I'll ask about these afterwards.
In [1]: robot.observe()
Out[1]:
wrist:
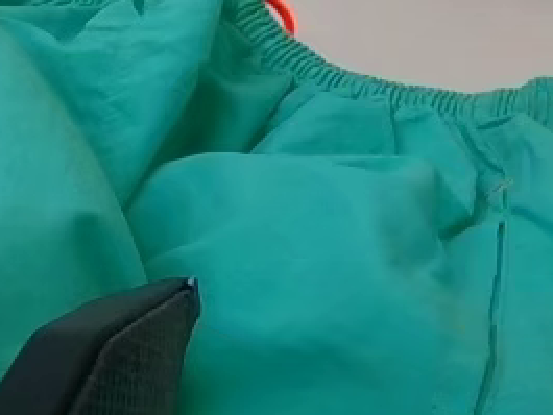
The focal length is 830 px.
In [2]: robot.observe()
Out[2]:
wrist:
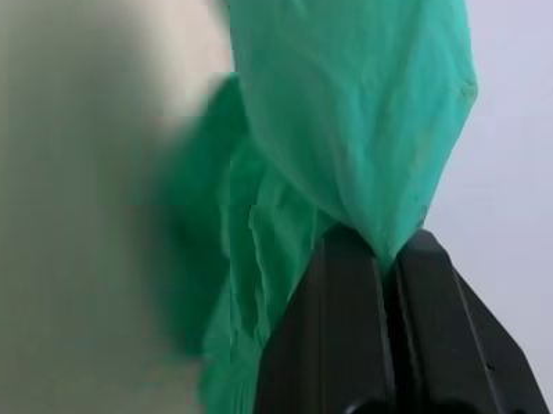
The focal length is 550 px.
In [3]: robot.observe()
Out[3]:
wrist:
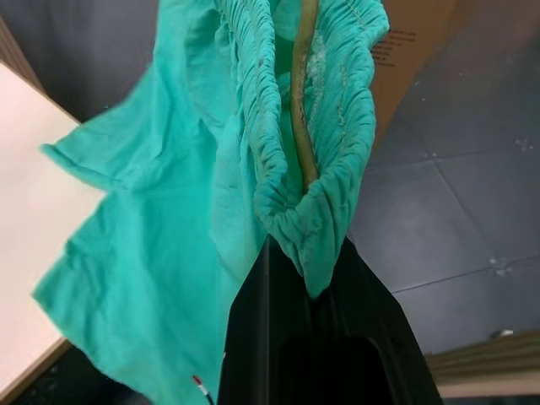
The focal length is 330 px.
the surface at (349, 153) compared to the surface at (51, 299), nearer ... the surface at (349, 153)
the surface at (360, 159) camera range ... 7 centimeters
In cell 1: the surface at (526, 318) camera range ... 18 centimeters
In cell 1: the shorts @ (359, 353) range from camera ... 16 centimeters
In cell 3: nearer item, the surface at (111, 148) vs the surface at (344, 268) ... the surface at (344, 268)
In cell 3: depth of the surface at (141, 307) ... 25 centimeters
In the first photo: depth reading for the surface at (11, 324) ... 14 centimeters
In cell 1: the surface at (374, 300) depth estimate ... 17 centimeters
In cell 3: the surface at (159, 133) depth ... 27 centimeters
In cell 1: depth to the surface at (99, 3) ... 32 centimeters
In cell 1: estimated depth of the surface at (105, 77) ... 24 centimeters
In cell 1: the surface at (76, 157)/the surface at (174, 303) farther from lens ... the surface at (76, 157)
